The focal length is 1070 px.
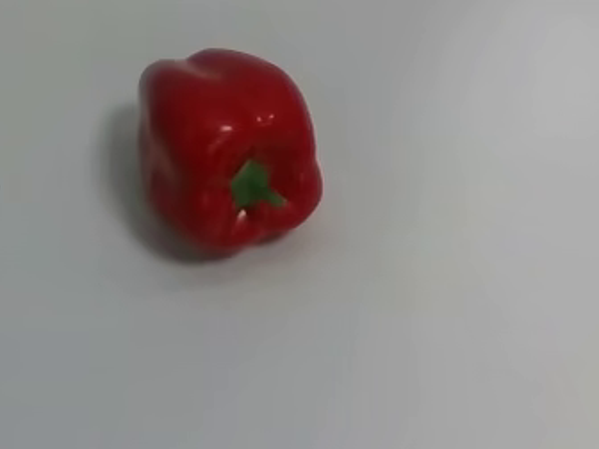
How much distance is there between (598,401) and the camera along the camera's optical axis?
43.2cm

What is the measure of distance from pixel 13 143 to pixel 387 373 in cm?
20.1

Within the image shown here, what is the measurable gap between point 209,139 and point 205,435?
11.3 cm

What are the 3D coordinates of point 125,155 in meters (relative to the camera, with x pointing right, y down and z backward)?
(-0.080, -0.032, -0.489)

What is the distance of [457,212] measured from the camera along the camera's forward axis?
483 millimetres

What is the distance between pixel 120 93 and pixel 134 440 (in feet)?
0.60

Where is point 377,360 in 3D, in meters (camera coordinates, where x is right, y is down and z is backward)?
(0.030, 0.054, -0.435)

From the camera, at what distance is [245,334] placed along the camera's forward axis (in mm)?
438

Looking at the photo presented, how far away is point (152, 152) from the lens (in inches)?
17.31

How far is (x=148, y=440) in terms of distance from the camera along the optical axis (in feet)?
1.33

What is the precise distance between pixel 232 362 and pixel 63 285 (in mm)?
79

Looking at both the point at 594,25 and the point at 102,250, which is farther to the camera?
the point at 594,25

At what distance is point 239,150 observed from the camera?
0.42 m

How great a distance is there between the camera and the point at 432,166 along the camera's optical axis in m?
0.50

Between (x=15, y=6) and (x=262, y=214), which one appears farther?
(x=15, y=6)

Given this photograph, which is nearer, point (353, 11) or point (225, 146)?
point (225, 146)

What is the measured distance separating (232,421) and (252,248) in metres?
0.08

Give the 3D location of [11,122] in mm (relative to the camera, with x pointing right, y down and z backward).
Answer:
(-136, -48, -496)

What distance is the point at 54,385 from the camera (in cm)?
41.7

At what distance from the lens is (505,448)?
1.367 feet

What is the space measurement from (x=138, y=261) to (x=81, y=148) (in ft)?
0.23
